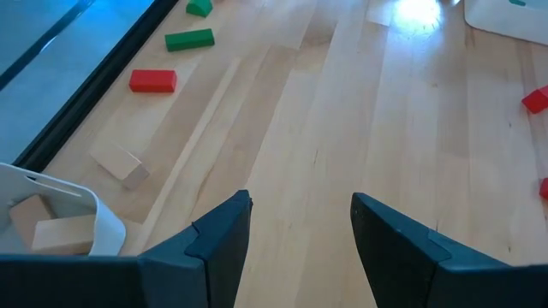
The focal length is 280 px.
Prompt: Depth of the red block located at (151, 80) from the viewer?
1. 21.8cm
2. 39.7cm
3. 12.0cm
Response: 2.

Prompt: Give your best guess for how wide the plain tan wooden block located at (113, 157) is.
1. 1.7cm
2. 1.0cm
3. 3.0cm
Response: 3.

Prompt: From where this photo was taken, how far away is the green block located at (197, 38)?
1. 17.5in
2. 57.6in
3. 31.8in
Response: 1.

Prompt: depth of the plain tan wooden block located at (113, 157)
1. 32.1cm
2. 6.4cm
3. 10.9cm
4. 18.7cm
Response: 1.

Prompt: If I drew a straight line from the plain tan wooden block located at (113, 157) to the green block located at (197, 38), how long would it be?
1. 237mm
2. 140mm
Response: 1.

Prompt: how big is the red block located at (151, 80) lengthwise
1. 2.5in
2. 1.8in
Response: 1.

